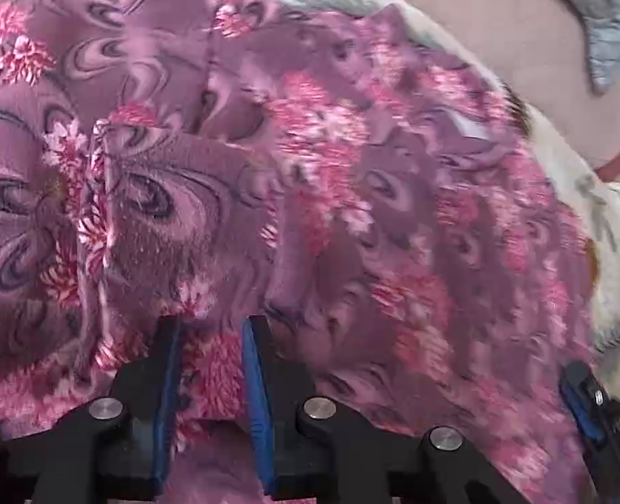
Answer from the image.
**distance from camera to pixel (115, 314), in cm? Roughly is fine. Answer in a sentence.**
From the lens, pixel (115, 314) is about 10 centimetres away.

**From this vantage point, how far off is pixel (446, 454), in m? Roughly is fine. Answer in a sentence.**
From the lens, pixel (446, 454) is about 0.07 metres away.

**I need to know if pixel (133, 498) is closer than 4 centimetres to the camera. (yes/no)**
no

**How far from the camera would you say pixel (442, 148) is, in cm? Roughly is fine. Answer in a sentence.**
From where the picture was taken, pixel (442, 148) is about 24 centimetres away.

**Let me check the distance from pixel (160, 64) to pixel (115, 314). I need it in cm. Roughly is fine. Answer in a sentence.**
Measured point to point, pixel (160, 64) and pixel (115, 314) are 10 centimetres apart.

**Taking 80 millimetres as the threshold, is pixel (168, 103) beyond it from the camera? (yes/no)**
yes

